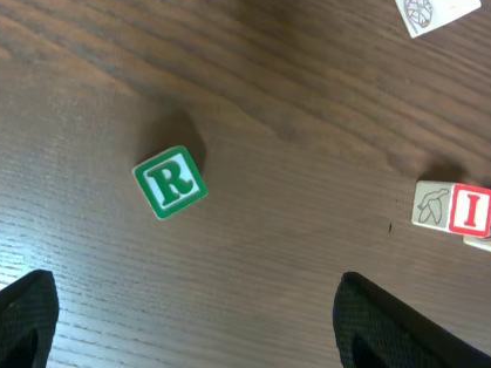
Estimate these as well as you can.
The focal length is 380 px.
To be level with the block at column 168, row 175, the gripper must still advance 10.0cm.
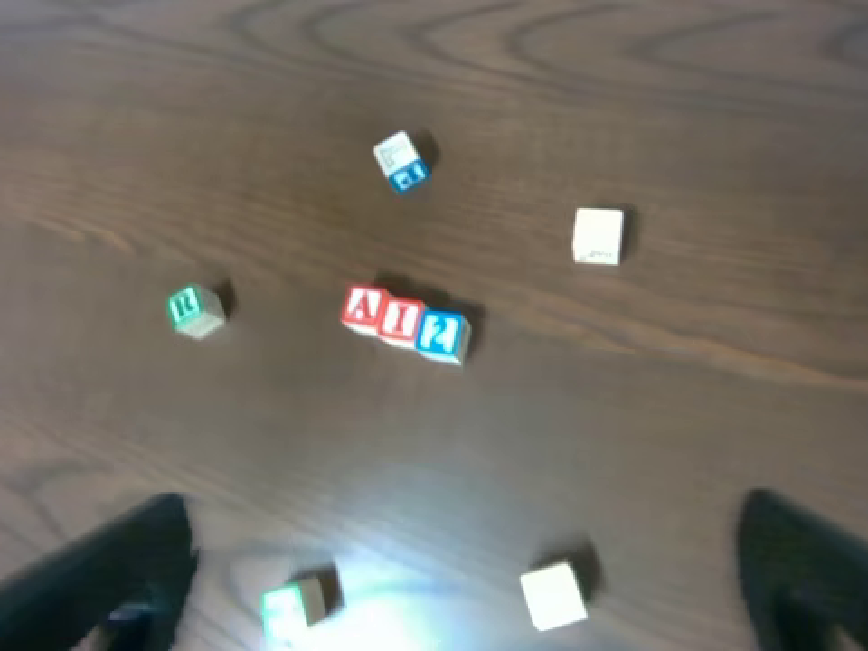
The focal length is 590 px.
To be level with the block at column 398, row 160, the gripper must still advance 38.9cm.
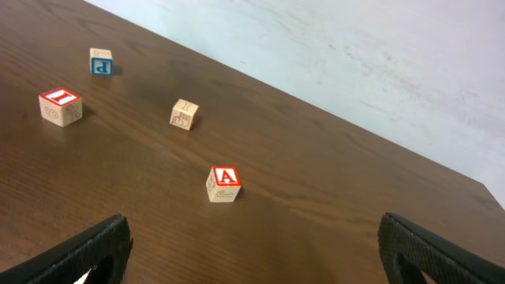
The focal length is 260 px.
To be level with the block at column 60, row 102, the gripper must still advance 20.5cm.
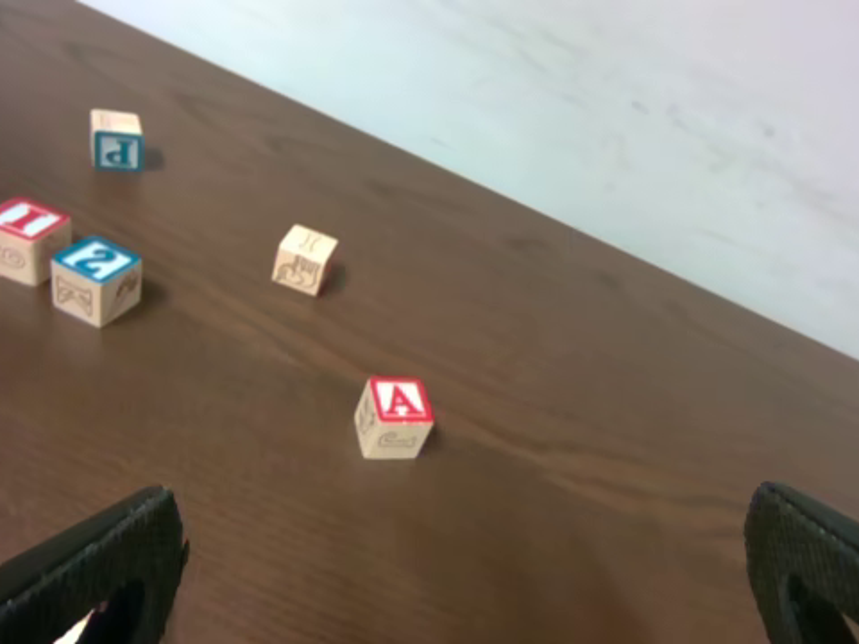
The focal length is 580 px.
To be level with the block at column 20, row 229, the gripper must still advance 20.6cm.
